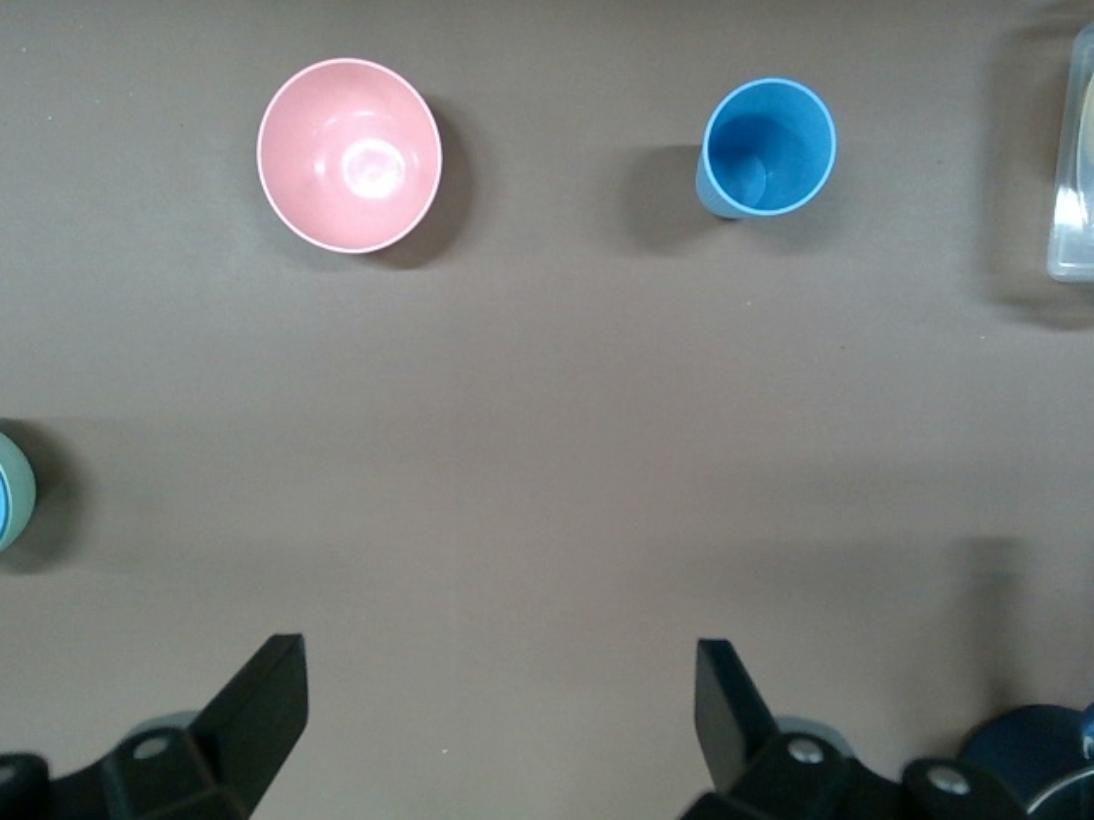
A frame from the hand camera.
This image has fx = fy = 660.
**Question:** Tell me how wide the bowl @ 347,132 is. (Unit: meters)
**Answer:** 0.133

